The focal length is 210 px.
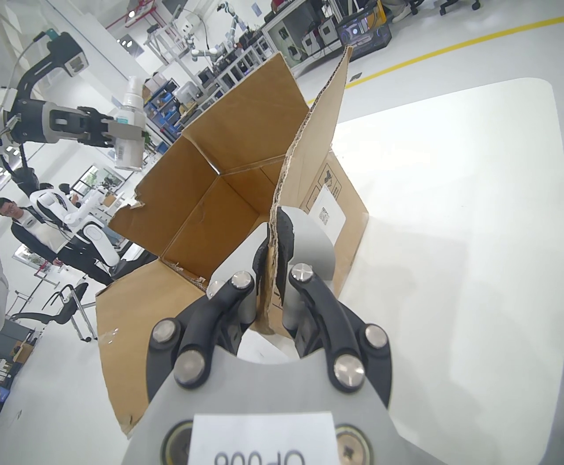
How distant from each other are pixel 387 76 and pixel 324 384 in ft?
9.033

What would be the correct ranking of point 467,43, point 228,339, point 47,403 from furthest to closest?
point 47,403, point 467,43, point 228,339

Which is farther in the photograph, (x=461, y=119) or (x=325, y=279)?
(x=461, y=119)

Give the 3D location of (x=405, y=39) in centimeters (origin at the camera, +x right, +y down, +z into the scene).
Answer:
(155.3, -222.3, 221.0)

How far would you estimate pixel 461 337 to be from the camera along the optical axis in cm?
21.7

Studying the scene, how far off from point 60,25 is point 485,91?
668.5cm

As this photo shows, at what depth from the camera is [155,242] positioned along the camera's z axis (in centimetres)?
34.8

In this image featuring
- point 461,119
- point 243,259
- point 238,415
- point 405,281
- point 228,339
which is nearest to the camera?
point 238,415

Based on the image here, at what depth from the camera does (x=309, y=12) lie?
2.981 m

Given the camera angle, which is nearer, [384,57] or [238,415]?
[238,415]

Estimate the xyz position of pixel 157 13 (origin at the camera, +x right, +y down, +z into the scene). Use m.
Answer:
(-2.937, -5.595, 4.929)

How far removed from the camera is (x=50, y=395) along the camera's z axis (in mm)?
2182

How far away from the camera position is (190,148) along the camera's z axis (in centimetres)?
35.8

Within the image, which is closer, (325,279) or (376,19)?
(325,279)

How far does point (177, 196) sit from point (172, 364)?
0.339 meters

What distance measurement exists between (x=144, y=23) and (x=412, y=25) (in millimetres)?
6273

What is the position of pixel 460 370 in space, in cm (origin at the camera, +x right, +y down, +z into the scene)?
(19.9, 14.7, 20.5)

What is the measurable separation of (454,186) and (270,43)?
14.396ft

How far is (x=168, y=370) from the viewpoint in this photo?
0.199 feet

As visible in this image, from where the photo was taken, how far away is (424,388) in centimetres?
21.6

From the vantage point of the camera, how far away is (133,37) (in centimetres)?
492.1

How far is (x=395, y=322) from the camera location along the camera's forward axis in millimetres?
263

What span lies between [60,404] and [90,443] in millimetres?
995
